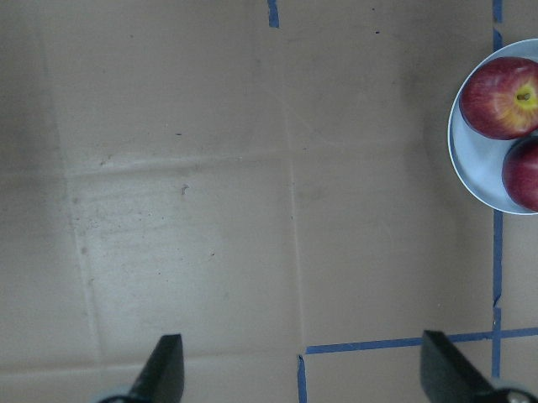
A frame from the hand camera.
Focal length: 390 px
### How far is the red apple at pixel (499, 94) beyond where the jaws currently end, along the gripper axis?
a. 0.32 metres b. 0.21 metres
b. 0.21 metres

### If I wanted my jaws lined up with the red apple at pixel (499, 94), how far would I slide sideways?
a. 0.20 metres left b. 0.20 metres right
b. 0.20 metres right

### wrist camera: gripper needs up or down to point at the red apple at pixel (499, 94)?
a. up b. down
a. up

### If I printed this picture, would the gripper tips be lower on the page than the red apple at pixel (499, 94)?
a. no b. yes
b. yes

